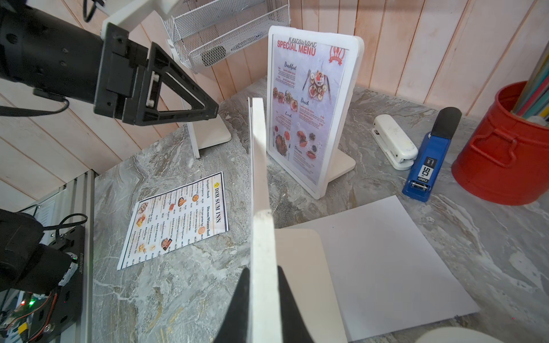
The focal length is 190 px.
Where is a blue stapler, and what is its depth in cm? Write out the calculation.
Position in the image: (424, 172)
Opposite edges: (414, 198), (450, 107)
Apparent size = √((450 − 414)² + (198 − 107)²) = 98 px
Real size ≈ 15.4 cm
Depth = focal length × real size / apparent size = 190 × 15.4 / 98 = 29.9 cm
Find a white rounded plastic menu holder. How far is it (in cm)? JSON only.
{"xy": [313, 60], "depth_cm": 24.6}
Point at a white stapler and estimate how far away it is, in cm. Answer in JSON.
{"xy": [399, 149], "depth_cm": 31.3}
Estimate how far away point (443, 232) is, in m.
0.257
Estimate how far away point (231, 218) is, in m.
0.353
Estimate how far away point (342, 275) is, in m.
0.253
